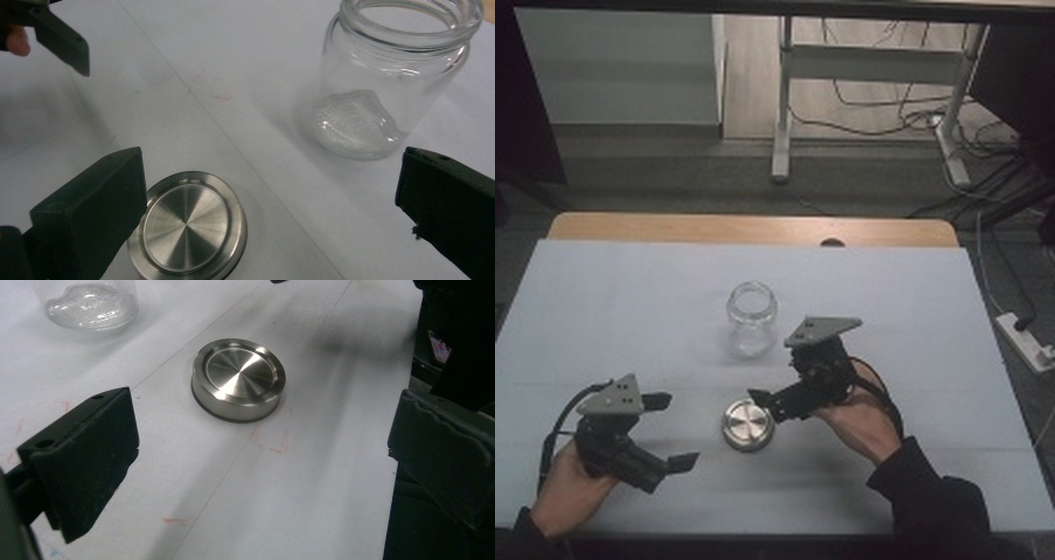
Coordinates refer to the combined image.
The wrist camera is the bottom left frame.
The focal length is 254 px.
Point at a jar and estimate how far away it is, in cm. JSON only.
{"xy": [88, 302], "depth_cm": 22.6}
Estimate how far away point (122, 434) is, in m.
0.073
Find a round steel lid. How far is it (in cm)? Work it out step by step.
Location: (237, 379)
Edges: (194, 365), (280, 394)
Apparent span = √((280 - 194)² + (394 - 365)²) = 91 px
True span ≈ 6.7 cm
Distance from the camera = focal length × true span / apparent span = 254 × 6.7 / 91 = 18.7 cm
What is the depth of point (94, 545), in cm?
12.7
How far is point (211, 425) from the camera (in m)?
0.182
